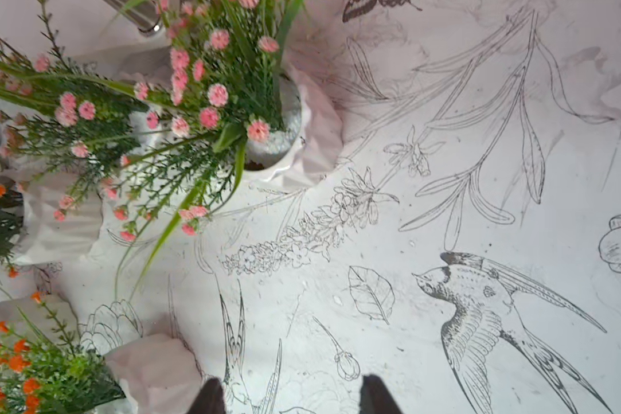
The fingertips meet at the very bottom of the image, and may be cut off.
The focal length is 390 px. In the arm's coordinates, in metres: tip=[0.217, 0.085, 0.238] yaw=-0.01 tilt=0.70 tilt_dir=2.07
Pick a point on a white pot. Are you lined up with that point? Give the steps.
White pot: at (54, 241)
Going straight down, the gripper lands at: (403, 289)
Offset right in the image ≈ -0.325 m
Offset up in the image ≈ 0.032 m
Image right, in the arm's axes = (cos(yaw), sin(yaw)) = (cos(-0.01), sin(-0.01)) = (1.000, -0.010)
Image up, in the arm's axes = (-sin(yaw), cos(yaw)) = (0.010, 1.000)
Move = offset right * image right + offset up * image up = -0.325 * (1.000, -0.010) + 0.032 * (0.010, 1.000) = (-0.325, 0.035) m
Target = tip + move = (0.217, 0.085) + (-0.325, 0.035) = (-0.108, 0.120) m
Length of the move = sqrt((-0.325)^2 + 0.035^2) = 0.327 m
Lined up (within 0.02 m)? 0.327 >= 0.02, so no
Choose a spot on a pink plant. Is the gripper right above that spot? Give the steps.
Pink plant: at (218, 93)
Going straight down, the gripper lands at: (403, 289)
Offset right in the image ≈ -0.070 m
Offset up in the image ≈ 0.105 m
Image right, in the arm's axes = (cos(yaw), sin(yaw)) = (cos(-0.01), sin(-0.01)) = (1.000, -0.010)
Image up, in the arm's axes = (-sin(yaw), cos(yaw)) = (0.010, 1.000)
Move = offset right * image right + offset up * image up = -0.070 * (1.000, -0.010) + 0.105 * (0.010, 1.000) = (-0.069, 0.106) m
Target = tip + move = (0.217, 0.085) + (-0.069, 0.106) = (0.148, 0.191) m
Length of the move = sqrt((-0.069)^2 + 0.106^2) = 0.126 m
Lined up (within 0.02 m)? 0.126 >= 0.02, so no
